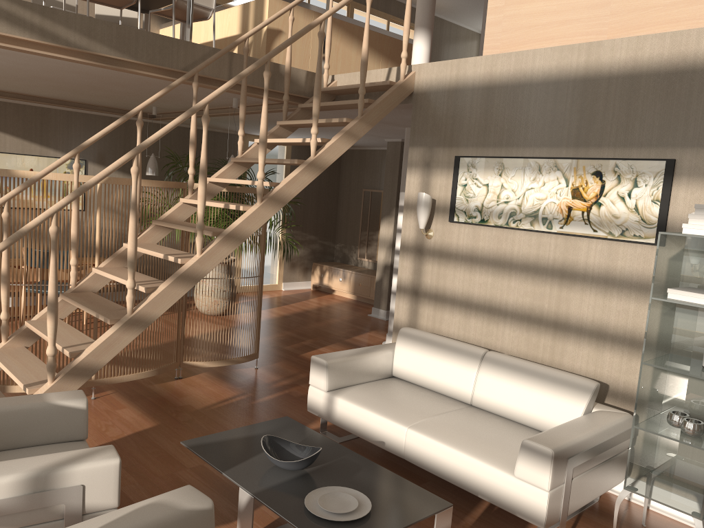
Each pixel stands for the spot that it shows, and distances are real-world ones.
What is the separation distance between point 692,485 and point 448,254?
84.7 inches

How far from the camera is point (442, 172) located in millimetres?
4609

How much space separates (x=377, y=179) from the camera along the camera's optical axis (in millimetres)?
9764

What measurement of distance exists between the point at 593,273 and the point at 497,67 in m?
1.58

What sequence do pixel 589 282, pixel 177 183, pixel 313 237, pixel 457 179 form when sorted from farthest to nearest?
1. pixel 313 237
2. pixel 177 183
3. pixel 457 179
4. pixel 589 282

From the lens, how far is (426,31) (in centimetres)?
637

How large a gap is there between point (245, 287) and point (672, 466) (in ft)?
23.3

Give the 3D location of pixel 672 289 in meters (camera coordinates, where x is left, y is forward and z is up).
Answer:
(-1.52, 2.90, -0.12)

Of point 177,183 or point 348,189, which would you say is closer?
point 177,183

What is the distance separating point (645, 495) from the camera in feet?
9.72

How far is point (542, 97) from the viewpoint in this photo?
13.1 ft

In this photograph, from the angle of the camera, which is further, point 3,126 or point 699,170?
point 3,126

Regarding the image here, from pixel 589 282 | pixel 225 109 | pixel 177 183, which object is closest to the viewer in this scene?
pixel 589 282

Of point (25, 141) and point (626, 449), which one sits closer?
point (626, 449)

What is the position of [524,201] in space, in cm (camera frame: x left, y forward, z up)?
(-116, 409, 42)

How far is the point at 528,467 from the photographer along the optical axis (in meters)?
2.87

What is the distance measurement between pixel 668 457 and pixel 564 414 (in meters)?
0.55

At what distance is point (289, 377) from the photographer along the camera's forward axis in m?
5.39

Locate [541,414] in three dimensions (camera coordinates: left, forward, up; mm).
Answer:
(-1086, 3494, -865)

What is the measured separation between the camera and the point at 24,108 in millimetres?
7016

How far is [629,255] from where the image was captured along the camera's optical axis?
3605mm

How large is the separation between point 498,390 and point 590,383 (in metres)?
0.55

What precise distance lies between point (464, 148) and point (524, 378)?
1.75 meters
